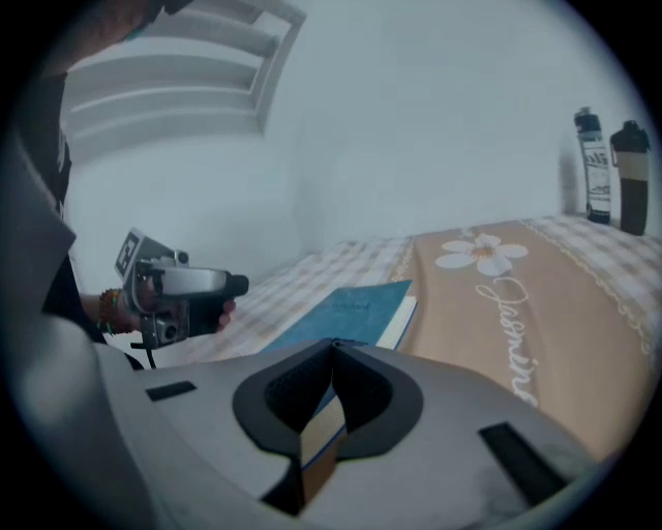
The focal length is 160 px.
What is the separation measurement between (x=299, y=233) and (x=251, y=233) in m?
0.243

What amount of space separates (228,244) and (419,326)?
26.38 inches

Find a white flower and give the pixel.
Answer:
(481, 253)

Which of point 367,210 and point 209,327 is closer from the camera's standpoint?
point 209,327

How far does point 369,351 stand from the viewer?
0.289ft

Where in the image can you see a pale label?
(592, 166)

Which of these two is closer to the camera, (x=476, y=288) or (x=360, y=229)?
(x=476, y=288)

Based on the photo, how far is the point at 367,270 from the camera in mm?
339

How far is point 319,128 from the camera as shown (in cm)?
49.2

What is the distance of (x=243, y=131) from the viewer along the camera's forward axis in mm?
596

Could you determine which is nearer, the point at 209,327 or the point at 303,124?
the point at 209,327

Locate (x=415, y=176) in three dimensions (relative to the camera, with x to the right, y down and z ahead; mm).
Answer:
(245, -256, 395)

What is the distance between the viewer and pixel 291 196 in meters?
0.725

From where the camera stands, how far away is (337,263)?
46.1 cm

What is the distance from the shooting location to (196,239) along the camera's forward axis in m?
0.466

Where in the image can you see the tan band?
(518, 300)

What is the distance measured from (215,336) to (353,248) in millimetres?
473

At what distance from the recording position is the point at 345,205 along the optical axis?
0.572 m

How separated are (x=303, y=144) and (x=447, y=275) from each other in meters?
0.694

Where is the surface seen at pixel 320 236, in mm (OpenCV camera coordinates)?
(-57, -124, 716)
